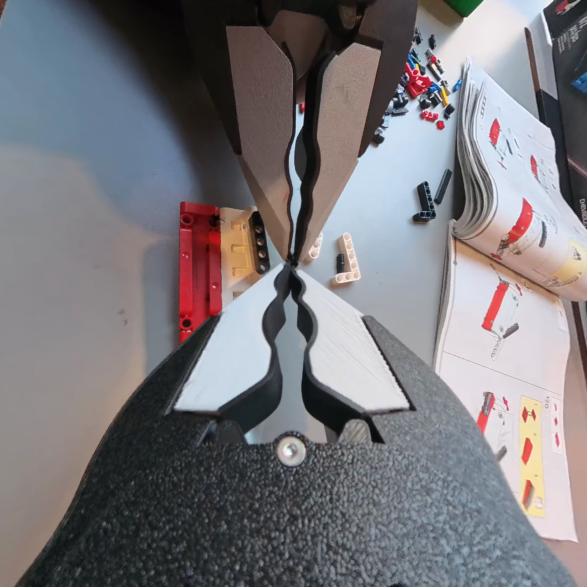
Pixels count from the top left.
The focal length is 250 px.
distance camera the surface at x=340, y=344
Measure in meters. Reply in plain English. The surface at x=340, y=344 appears at a camera distance of 0.083 m.
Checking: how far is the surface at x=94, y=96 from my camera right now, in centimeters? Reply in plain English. In camera coordinates, the surface at x=94, y=96 has a depth of 15.2 cm.
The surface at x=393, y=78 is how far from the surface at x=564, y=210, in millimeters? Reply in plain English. The surface at x=564, y=210 and the surface at x=393, y=78 sit about 357 mm from each other.
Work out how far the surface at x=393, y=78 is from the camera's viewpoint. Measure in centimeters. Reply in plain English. Relative to the camera, the surface at x=393, y=78 sits at a depth of 10.9 cm.
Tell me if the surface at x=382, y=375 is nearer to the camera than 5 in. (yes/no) yes
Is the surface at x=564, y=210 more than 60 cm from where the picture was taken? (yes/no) no
